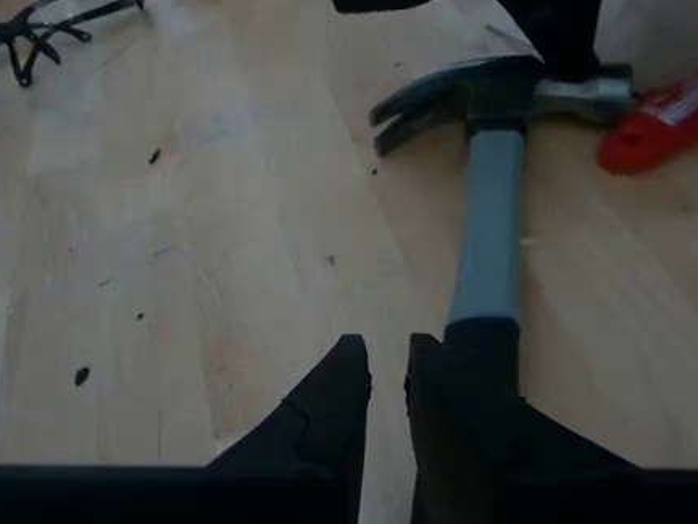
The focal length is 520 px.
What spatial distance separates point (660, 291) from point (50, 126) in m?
0.319

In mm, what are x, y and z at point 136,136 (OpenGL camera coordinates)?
(-116, 69, -282)

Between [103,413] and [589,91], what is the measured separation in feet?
0.765

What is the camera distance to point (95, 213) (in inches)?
9.95

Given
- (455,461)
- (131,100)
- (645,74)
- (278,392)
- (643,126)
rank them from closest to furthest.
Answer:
1. (455,461)
2. (278,392)
3. (643,126)
4. (645,74)
5. (131,100)

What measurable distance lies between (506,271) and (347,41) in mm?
187

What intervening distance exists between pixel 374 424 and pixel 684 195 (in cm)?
15.0

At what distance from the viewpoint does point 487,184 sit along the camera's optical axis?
0.676ft

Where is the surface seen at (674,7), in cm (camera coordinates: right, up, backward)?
(16.8, 13.2, -27.5)

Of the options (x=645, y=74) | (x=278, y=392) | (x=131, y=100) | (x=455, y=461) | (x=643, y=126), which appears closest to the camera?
(x=455, y=461)

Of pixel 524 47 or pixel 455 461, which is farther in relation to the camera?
pixel 524 47

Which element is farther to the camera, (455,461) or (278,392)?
(278,392)

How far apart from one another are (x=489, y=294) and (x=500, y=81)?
108 millimetres

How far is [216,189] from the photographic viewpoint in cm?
24.9

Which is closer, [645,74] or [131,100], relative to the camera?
[645,74]

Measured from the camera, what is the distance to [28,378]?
0.668 ft

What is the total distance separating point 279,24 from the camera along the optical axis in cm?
32.5

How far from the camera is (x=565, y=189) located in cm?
21.8

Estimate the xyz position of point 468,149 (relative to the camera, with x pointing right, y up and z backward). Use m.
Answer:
(0.054, 0.051, -0.239)

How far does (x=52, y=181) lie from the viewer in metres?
0.272

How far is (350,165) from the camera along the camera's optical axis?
245 millimetres

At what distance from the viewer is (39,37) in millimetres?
342

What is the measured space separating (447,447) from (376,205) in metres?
0.160
